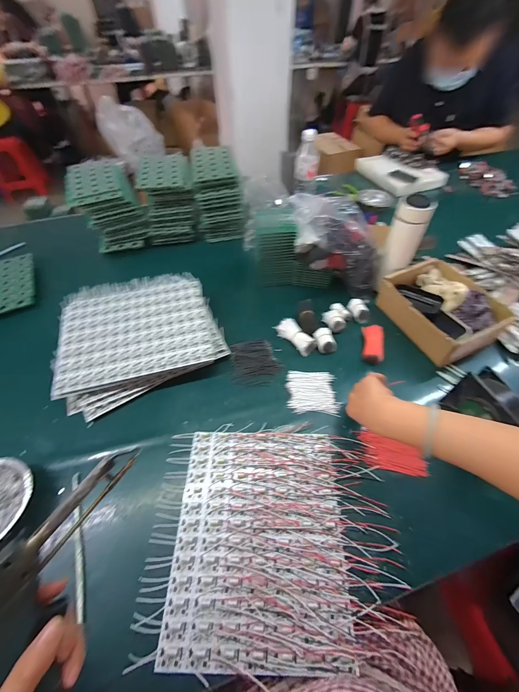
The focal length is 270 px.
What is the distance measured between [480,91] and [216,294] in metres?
1.290

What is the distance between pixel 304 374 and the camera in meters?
0.577

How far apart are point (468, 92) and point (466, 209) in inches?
19.63

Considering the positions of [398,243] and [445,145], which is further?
[445,145]

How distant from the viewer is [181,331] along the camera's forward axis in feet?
1.909

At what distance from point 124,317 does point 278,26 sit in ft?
5.171

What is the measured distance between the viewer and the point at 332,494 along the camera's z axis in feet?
1.432

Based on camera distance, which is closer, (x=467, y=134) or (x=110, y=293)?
(x=110, y=293)

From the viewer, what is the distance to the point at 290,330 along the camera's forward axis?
24.45 inches

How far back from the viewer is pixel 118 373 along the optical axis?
52.2 centimetres

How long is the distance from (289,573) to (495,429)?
325 millimetres

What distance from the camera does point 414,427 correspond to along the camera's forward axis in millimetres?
352

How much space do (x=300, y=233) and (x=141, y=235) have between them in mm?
481

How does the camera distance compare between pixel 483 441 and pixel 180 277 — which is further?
pixel 180 277

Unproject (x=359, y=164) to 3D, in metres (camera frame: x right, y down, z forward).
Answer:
(0.408, -0.743, 1.116)

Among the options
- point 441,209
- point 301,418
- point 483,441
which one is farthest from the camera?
point 441,209

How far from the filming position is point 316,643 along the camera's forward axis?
1.100 feet

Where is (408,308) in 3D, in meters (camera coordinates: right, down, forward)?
(0.321, -0.082, 0.588)

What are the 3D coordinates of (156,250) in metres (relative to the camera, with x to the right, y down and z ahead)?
(-0.329, -0.304, 0.879)

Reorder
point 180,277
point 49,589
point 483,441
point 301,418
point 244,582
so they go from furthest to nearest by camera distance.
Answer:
point 180,277 > point 301,418 > point 244,582 > point 483,441 > point 49,589

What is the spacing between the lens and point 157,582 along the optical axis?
0.385m

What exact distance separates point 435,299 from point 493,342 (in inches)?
6.00

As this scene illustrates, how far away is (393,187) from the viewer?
102.6 centimetres
